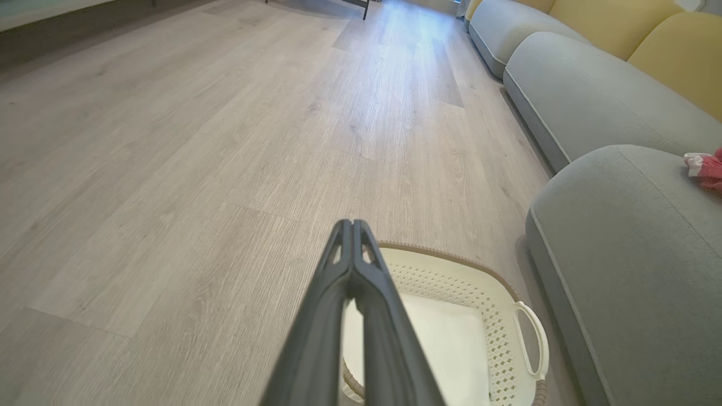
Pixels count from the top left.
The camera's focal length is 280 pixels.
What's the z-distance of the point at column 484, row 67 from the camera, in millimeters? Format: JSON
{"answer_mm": 1931}

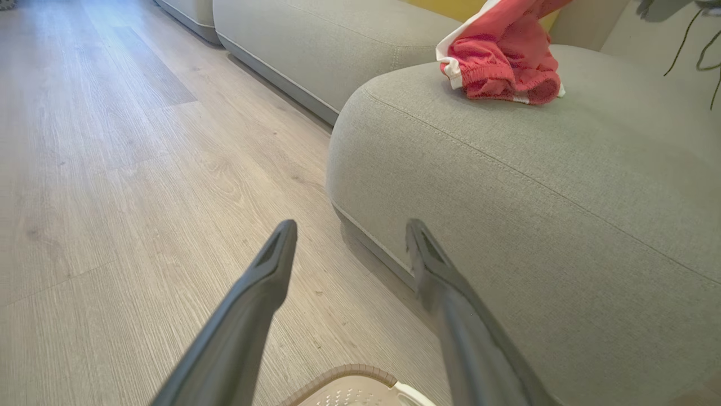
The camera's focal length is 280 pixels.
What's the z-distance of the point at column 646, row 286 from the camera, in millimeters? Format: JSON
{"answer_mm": 241}

